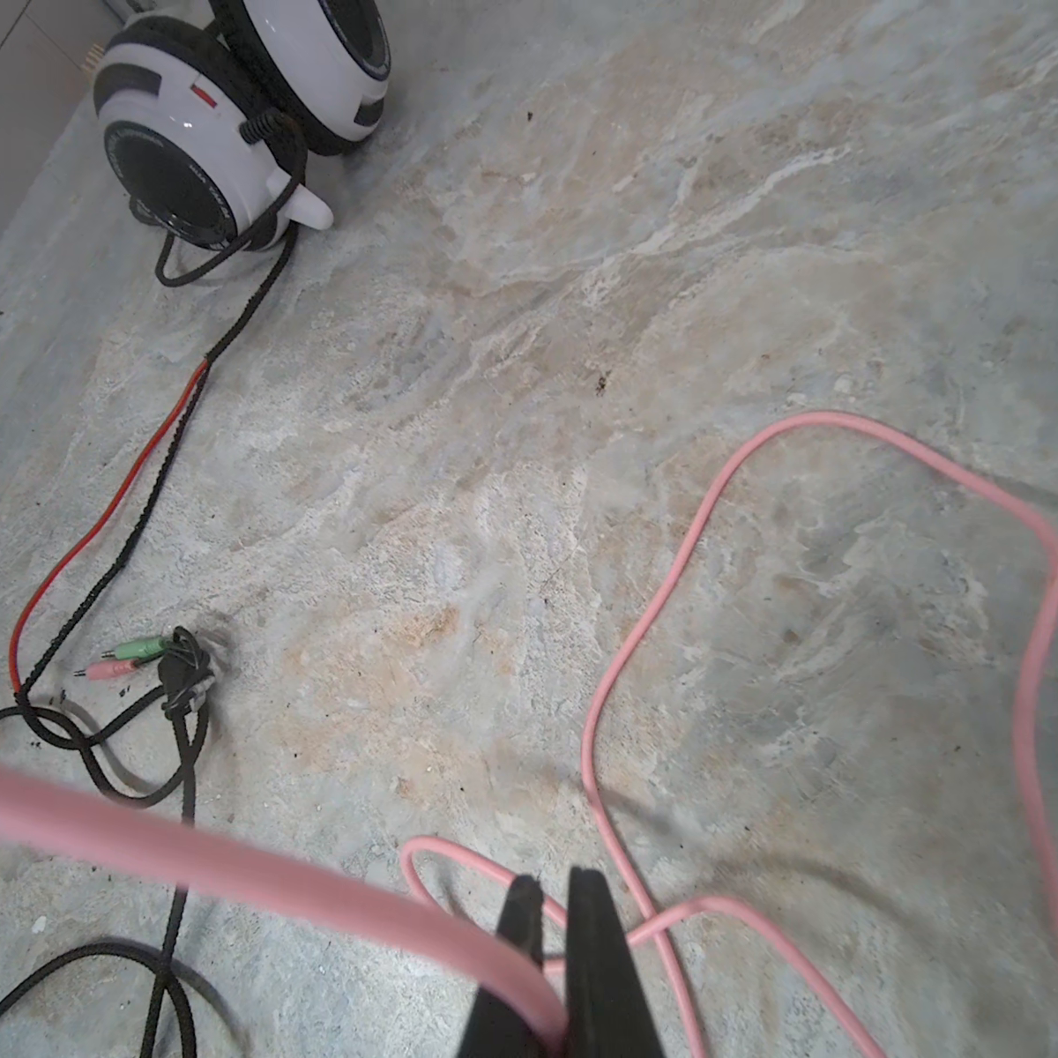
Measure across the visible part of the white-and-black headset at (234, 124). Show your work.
Actual size ≈ 14.5 cm
Edge pixels: (107, 155), (385, 89)
Apparent size = √((385 − 107)² + (155 − 89)²) = 286 px
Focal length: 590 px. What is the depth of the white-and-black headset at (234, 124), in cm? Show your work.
Distance = focal length × actual size / apparent size = 590 × 14.5 / 286 = 29.9 cm
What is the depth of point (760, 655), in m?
0.20
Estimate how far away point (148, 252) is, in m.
0.42
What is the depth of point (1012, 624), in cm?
17.7
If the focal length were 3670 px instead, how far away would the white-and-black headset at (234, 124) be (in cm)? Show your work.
Distance = focal length × actual size / apparent size = 3670 × 14.5 / 286 = 186.1 cm
